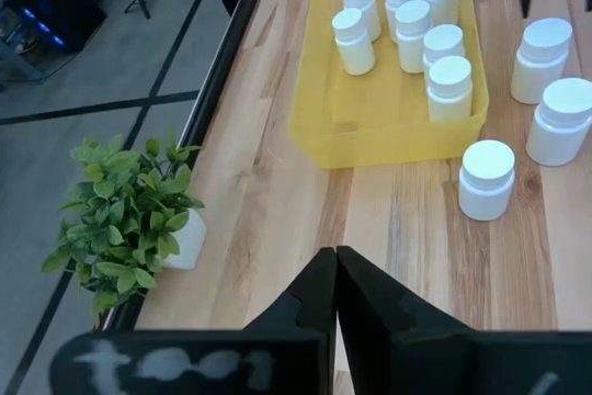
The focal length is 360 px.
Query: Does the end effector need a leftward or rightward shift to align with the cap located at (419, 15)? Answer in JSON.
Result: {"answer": "right"}
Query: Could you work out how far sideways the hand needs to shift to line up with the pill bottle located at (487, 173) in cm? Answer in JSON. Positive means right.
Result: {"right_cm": 12.2}
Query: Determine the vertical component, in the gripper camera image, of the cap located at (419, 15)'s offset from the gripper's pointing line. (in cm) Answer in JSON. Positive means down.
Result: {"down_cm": -11.0}
